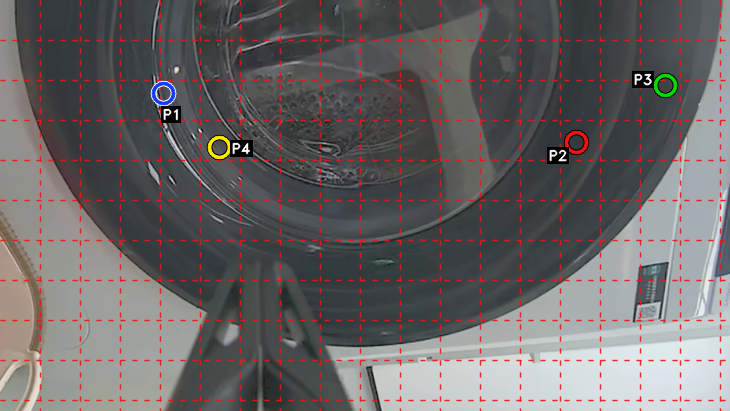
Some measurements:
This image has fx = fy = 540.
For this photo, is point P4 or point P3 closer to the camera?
Point P3
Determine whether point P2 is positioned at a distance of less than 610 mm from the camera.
Yes
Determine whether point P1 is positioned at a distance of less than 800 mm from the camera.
Yes
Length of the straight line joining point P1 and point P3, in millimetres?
About 334 mm
